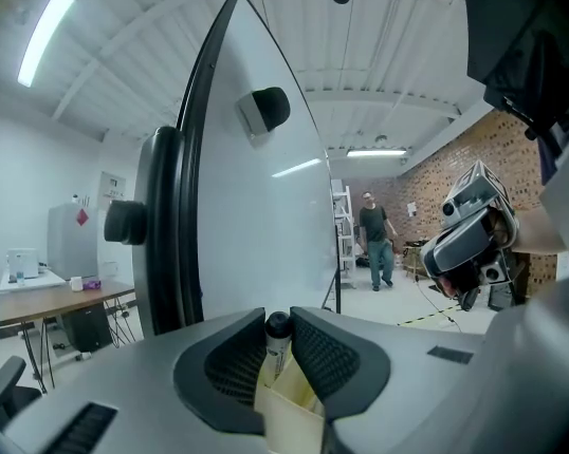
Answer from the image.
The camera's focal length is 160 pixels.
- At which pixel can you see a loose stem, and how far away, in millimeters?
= Not found
